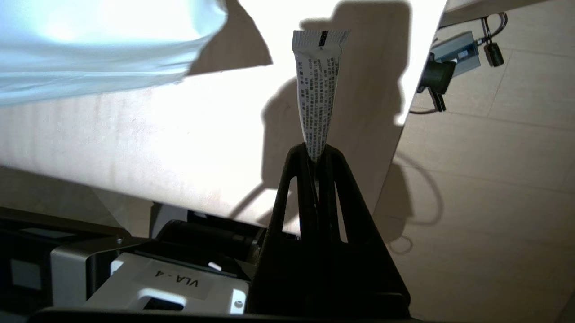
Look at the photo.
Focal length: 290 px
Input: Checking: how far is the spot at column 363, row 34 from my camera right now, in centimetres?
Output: The depth is 18 cm.
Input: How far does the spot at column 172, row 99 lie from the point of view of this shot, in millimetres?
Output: It's about 208 mm away.
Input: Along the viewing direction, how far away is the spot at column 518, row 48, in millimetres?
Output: Depth: 867 mm.
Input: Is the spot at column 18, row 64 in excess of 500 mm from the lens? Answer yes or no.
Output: no
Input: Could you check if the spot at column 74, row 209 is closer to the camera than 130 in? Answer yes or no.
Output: yes
